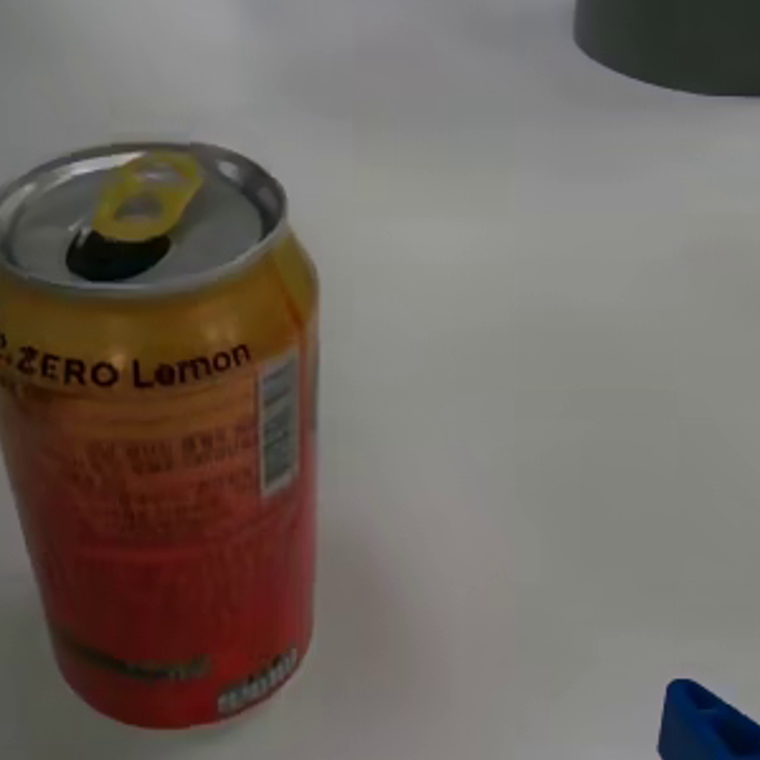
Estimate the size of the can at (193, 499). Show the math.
Actual size ≈ 12.7 cm
Edges: (103, 147), (247, 709)
Size in the image = √((247 - 103)² + (709 - 147)²) = 580 px
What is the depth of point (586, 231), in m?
0.425
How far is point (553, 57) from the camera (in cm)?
58.6
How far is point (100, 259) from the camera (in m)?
0.169
